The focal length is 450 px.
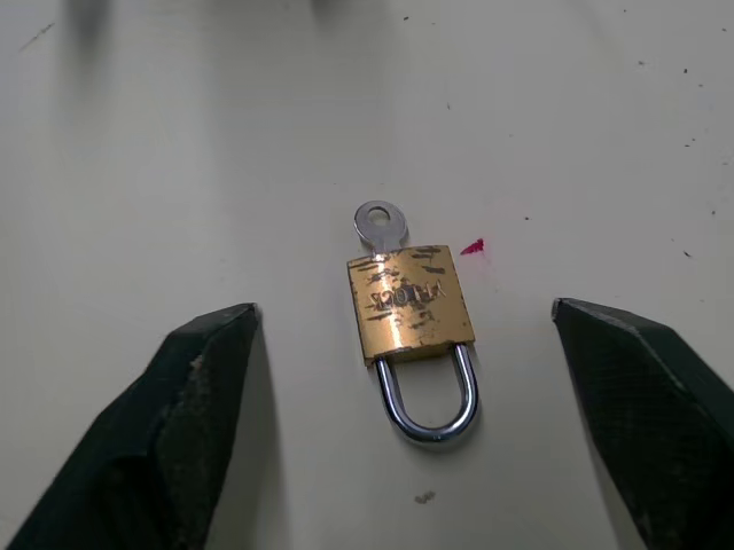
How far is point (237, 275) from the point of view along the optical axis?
0.108 meters

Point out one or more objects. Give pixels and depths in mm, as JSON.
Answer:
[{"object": "brass padlock", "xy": [410, 306], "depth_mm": 97}]

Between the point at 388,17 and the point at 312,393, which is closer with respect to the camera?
the point at 312,393

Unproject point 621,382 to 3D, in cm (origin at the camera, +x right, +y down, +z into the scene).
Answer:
(4.5, 1.8, 7.7)

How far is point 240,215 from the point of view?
4.50 inches

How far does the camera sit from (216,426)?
7.4cm

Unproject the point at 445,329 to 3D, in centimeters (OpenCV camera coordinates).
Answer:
(1.8, 1.1, 9.5)

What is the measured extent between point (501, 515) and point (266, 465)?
0.156 ft

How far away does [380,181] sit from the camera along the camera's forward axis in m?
0.119

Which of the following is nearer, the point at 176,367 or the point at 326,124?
the point at 176,367

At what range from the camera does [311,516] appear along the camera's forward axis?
0.087m

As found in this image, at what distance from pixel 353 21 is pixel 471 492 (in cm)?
14.1

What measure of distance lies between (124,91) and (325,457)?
0.118 meters

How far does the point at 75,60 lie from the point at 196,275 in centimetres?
8.6

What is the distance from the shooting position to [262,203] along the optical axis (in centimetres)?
11.6

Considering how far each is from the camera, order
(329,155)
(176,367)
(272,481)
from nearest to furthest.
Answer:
(176,367) → (272,481) → (329,155)

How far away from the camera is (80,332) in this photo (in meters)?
0.101

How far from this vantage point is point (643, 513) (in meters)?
0.072
